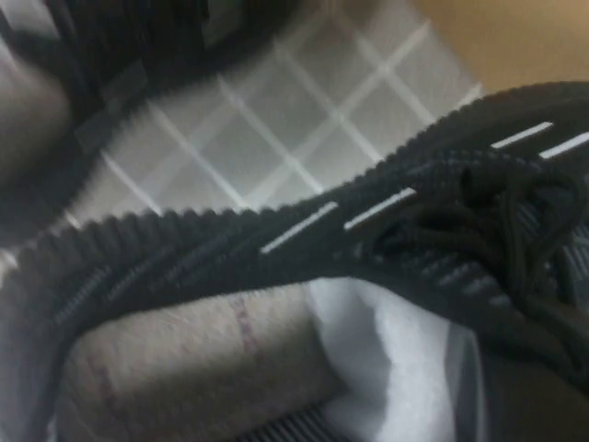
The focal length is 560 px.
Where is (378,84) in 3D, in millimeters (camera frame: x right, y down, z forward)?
(55, -95, 357)

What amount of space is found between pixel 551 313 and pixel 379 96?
10.77 inches

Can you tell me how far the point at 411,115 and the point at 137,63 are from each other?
17.1 cm

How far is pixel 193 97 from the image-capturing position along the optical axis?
1.150ft

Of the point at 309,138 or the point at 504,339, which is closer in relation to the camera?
the point at 504,339

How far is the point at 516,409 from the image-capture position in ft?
0.240

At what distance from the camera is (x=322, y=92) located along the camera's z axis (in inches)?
13.99

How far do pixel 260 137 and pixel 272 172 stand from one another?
0.023 m

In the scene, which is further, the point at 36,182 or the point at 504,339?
the point at 36,182

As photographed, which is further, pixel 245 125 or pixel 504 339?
pixel 245 125

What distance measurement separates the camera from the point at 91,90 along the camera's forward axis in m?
0.288

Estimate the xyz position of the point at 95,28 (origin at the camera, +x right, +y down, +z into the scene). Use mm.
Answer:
(-89, -92, 254)

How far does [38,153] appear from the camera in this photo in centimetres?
28.5

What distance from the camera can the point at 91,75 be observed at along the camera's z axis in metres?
0.278

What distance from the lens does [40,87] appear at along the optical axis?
0.848 ft

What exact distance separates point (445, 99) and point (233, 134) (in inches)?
5.41

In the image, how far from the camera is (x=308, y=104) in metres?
0.355

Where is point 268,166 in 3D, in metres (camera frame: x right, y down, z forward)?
(-0.016, -0.043, 0.355)

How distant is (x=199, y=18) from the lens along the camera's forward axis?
0.958ft

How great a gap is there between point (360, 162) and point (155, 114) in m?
0.133

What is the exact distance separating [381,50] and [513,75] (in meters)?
0.084
